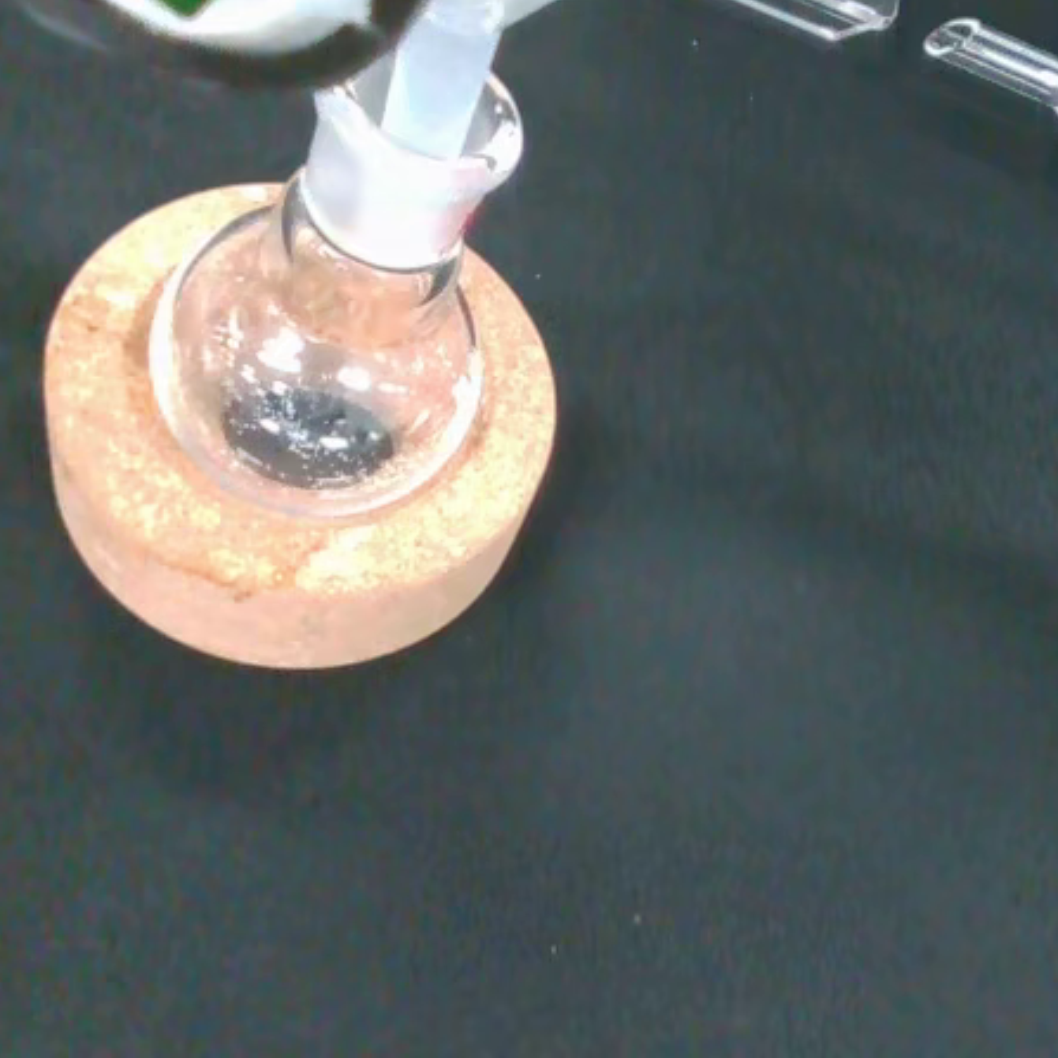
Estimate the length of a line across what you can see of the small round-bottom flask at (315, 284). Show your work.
Physical span ≈ 4.3 cm
Edge pixels: (184, 264), (466, 309)
Span in the image = √((466 − 184)² + (309 − 264)²) = 286 px
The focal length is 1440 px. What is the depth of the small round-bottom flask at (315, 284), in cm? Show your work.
Distance = focal length × physical span ÷ span in the image = 1440 × 4.3 ÷ 286 = 21.7 cm
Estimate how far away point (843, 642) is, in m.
0.28
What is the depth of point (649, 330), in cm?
29.8
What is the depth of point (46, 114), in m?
0.27
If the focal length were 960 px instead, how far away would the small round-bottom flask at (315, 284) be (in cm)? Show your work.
Distance = focal length × physical span ÷ span in the image = 960 × 4.3 ÷ 286 = 14.4 cm
